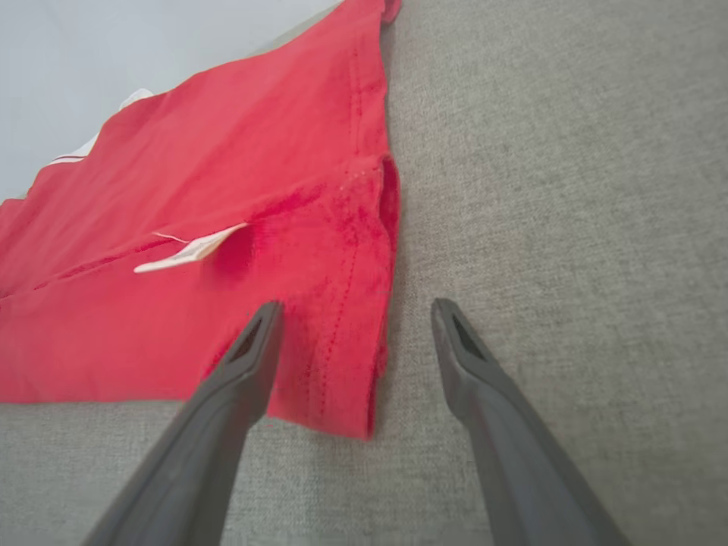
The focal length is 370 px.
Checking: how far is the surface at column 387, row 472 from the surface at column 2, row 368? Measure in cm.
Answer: About 24.4 centimetres apart.
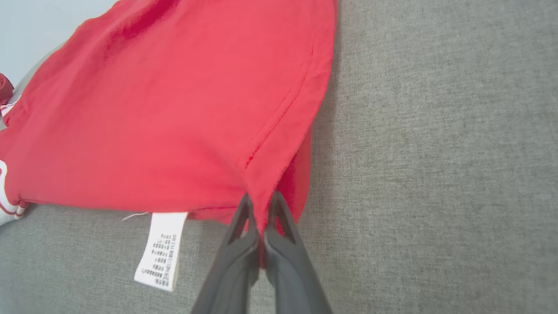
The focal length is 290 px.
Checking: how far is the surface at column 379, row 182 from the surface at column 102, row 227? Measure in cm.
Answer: About 19.2 centimetres apart.
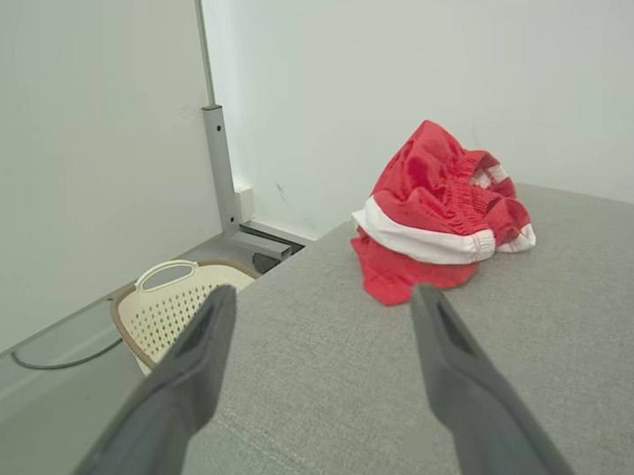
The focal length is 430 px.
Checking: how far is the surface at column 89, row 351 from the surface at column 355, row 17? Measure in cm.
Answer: About 84.1 centimetres apart.
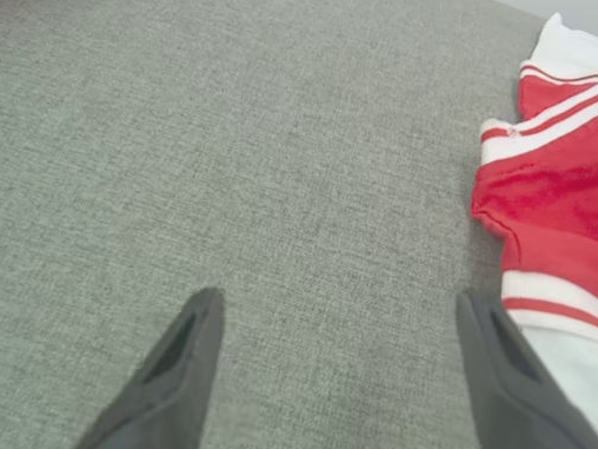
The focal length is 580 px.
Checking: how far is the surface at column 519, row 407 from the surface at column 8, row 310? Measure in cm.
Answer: About 13.8 centimetres apart.
